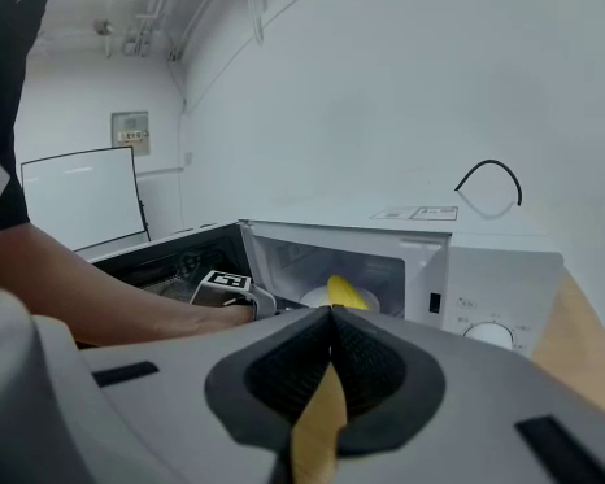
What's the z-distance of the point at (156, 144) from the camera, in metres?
1.880 metres
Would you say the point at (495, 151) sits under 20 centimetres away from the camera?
no
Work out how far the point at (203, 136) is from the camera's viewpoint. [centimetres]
161.8 centimetres
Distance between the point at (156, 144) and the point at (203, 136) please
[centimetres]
81.7 centimetres
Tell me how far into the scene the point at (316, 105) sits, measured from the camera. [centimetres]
72.3 centimetres
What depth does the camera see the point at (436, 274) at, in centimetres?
14.8 centimetres
